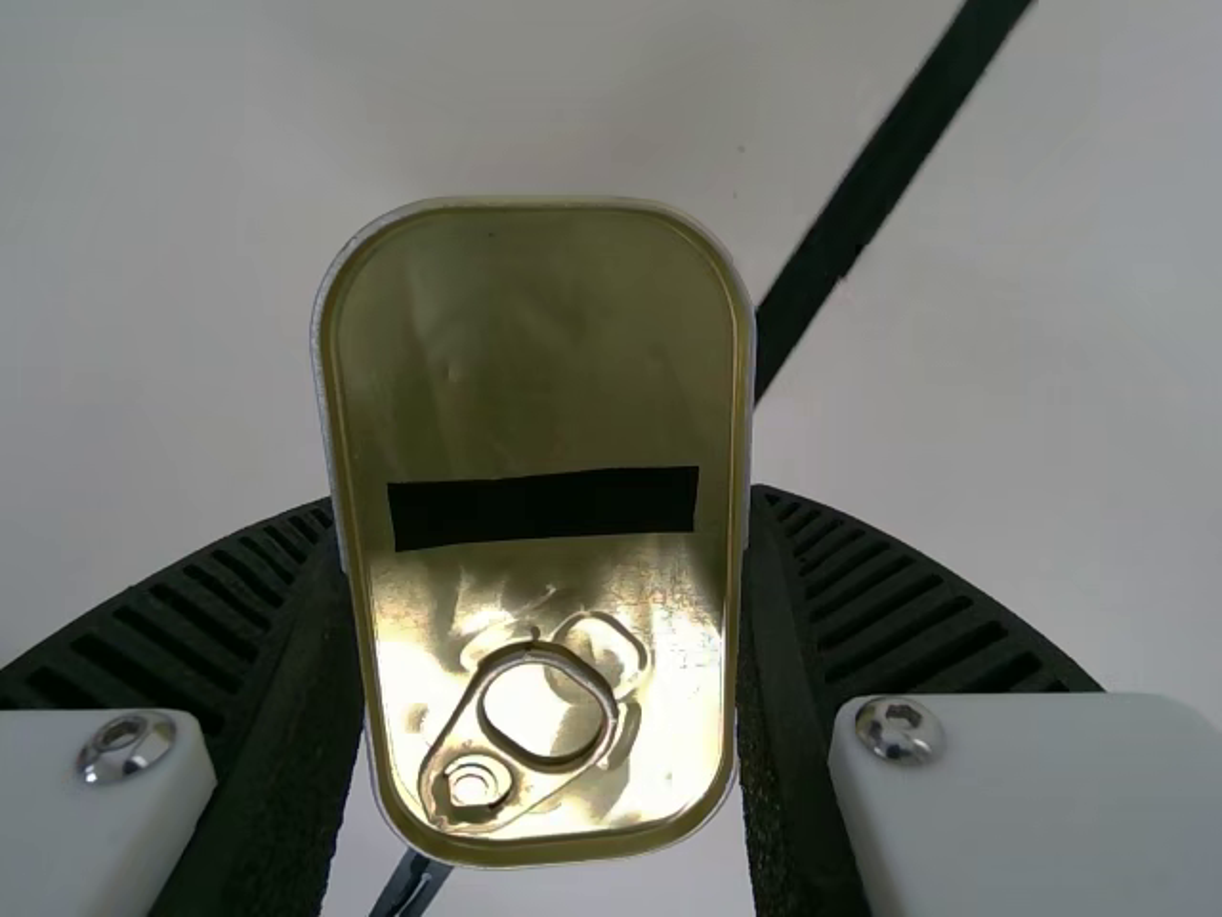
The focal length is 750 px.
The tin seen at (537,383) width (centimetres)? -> 5.5 cm
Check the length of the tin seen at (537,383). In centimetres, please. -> 9.3 cm
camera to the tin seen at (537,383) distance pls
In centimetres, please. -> 9.8 cm
